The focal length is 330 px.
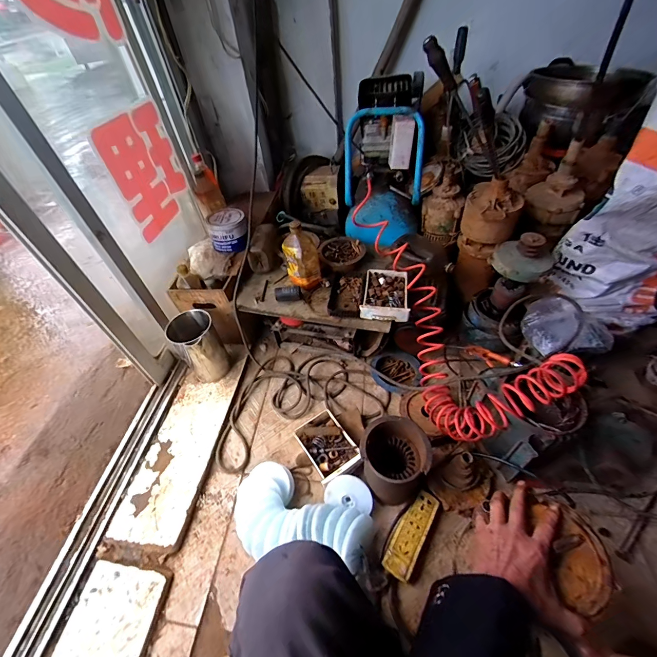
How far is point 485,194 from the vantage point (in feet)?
3.407

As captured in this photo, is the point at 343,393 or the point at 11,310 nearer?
the point at 343,393

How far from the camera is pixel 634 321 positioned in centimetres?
91.5

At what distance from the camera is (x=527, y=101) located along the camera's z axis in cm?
153.0

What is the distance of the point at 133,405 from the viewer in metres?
1.075

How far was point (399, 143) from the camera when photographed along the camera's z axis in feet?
3.697

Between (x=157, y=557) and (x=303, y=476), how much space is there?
0.392m

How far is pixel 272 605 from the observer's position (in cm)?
28.6

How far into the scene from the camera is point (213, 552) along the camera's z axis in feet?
2.591

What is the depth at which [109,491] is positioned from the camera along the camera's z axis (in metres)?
0.889

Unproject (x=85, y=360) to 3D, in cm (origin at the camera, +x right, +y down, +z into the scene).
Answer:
(-84.0, 10.9, 113.5)

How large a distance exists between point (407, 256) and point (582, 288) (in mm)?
578

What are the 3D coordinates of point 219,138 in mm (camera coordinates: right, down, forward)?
(-445, -777, 1344)

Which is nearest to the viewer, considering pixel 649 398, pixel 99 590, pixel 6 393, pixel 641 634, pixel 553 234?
pixel 641 634

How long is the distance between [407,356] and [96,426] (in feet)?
3.268

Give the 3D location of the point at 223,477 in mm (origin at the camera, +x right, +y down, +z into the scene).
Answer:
(-290, 408, 901)

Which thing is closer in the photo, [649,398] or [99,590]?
[99,590]

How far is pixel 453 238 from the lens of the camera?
47.01 inches

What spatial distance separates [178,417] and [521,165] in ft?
5.485

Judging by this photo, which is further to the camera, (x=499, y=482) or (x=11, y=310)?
(x=11, y=310)

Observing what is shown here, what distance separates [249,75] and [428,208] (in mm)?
788

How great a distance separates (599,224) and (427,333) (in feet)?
1.825

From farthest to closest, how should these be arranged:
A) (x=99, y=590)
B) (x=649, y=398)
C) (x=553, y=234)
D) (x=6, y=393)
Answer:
(x=553, y=234)
(x=6, y=393)
(x=649, y=398)
(x=99, y=590)
